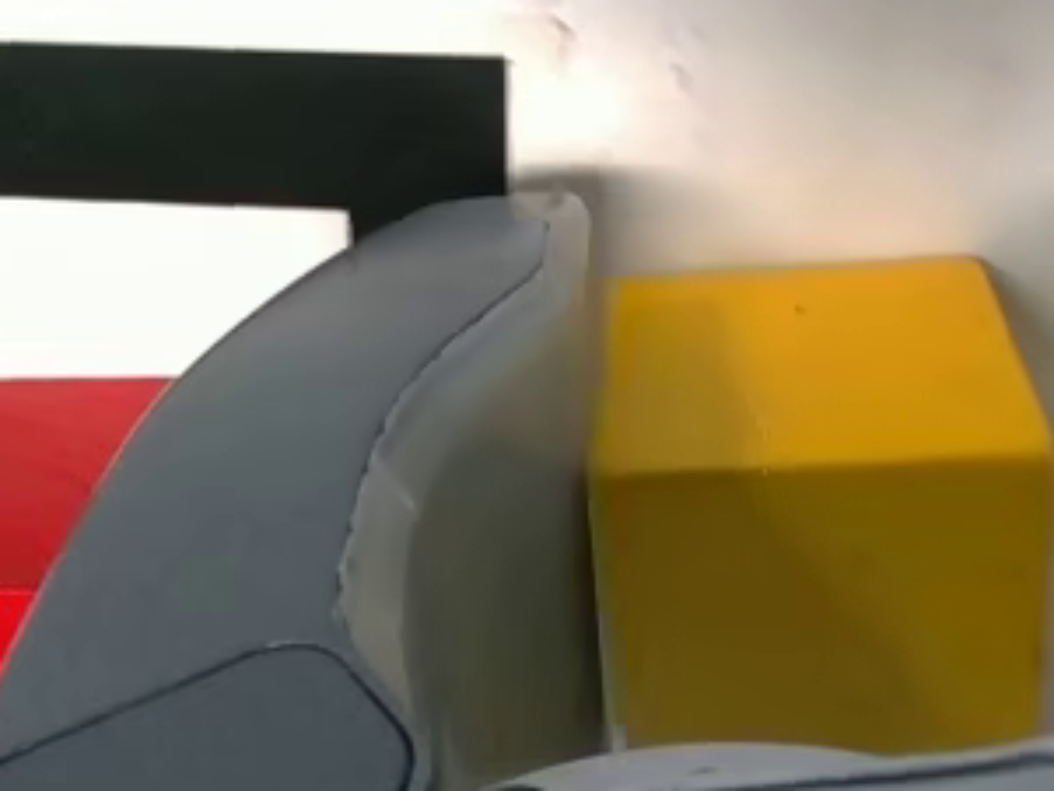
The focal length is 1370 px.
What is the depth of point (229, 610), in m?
0.079
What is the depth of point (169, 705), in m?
0.073
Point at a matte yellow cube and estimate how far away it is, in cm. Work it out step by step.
Location: (824, 446)
Opposite edges: (593, 505), (1052, 505)
Span in pixels = 1052 - 593 = 459 px
True span ≈ 4.0 cm
Depth = focal length · true span / span in pixels = 1370 · 4.0 / 459 = 11.9 cm
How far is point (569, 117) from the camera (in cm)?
14.3
